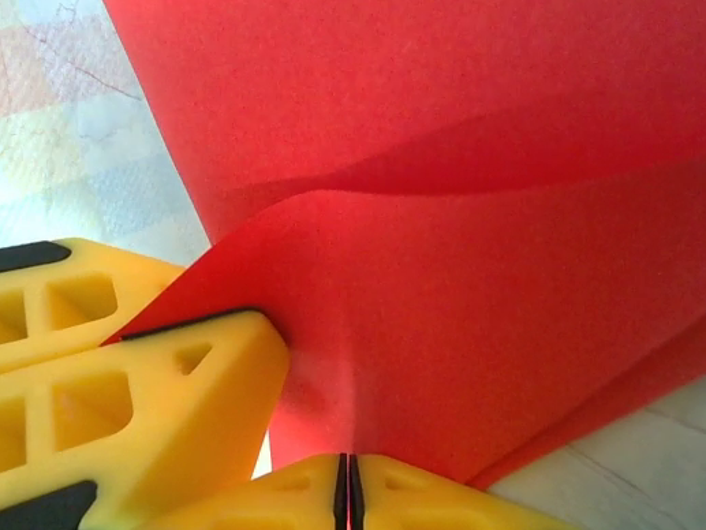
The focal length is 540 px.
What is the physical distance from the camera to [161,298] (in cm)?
7.9

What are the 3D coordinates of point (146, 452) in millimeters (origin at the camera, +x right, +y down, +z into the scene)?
(-26, 24, 67)

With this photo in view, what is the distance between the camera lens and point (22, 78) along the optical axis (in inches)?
5.90

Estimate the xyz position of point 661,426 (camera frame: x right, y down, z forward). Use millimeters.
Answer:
(29, 15, 51)

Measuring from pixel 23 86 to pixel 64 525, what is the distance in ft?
0.456

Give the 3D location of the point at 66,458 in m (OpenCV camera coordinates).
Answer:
(-0.036, 0.024, 0.066)

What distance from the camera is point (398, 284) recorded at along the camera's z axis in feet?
0.215

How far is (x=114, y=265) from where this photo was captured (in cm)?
9.0

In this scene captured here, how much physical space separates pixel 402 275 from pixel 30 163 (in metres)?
0.172

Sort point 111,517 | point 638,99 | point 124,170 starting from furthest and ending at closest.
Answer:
1. point 124,170
2. point 111,517
3. point 638,99

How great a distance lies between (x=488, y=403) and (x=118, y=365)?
5.2 cm

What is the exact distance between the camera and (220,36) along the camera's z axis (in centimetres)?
7.2

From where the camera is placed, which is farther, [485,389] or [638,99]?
[485,389]

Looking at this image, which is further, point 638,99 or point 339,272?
point 339,272

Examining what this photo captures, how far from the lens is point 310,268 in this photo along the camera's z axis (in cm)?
7.6

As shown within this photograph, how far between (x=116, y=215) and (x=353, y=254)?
9.5cm

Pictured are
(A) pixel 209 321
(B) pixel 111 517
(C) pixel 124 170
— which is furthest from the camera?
(C) pixel 124 170

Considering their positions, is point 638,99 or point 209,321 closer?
point 638,99

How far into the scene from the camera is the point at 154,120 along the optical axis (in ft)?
0.332

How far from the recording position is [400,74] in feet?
0.178

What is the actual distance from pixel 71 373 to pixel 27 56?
0.106 m

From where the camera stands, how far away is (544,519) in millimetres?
65

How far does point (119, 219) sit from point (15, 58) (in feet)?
0.186
